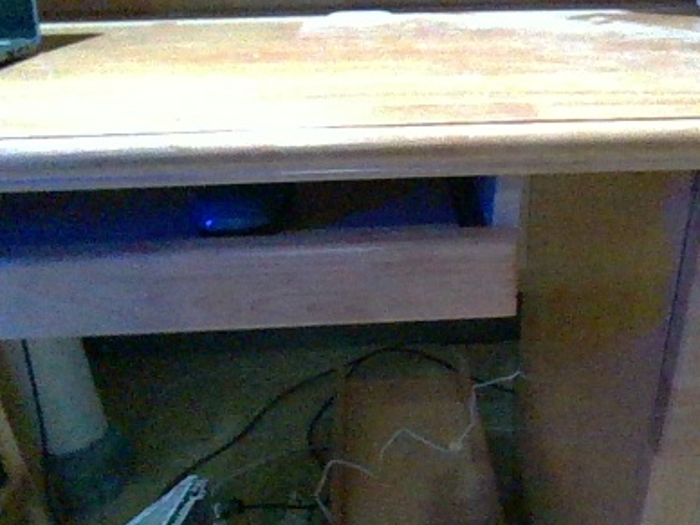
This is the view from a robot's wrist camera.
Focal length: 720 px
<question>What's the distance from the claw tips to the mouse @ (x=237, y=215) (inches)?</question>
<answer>11.9 in</answer>
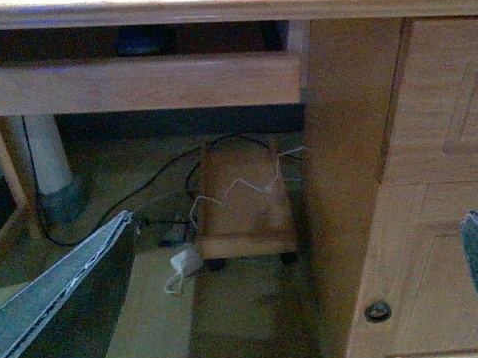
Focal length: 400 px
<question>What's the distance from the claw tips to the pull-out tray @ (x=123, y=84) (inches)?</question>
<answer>11.8 in</answer>
